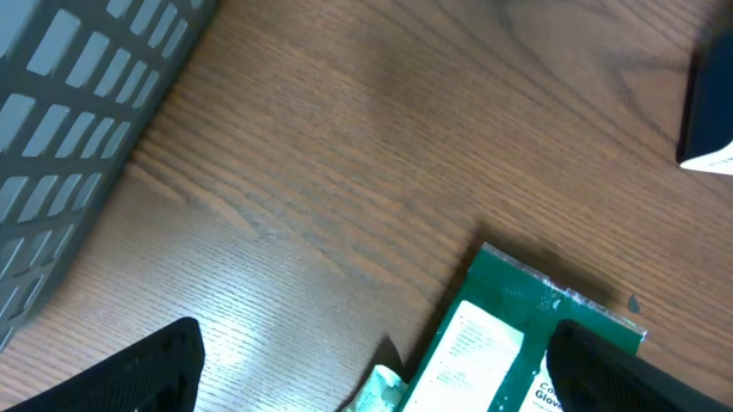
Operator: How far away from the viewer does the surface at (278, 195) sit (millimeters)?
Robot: 302 millimeters or so.
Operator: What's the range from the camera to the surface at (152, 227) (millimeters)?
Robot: Its depth is about 296 millimeters.
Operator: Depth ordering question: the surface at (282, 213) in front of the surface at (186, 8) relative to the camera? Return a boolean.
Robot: false
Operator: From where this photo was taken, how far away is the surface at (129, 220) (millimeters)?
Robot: Somewhere near 294 millimeters.
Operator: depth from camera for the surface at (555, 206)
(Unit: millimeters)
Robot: It's about 320 millimeters away.
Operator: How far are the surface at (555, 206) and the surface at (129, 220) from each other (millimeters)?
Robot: It comes to 338 millimeters.
